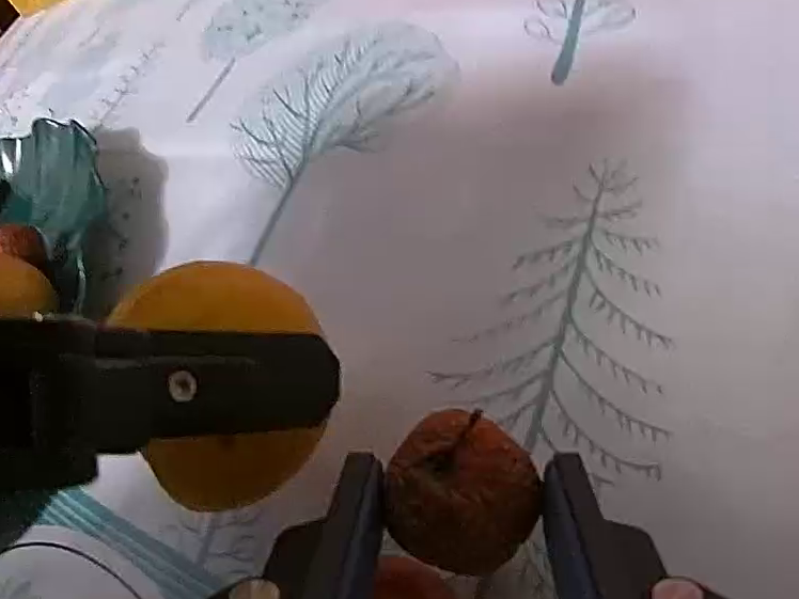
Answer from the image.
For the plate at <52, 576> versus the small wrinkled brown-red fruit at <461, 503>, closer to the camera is the small wrinkled brown-red fruit.
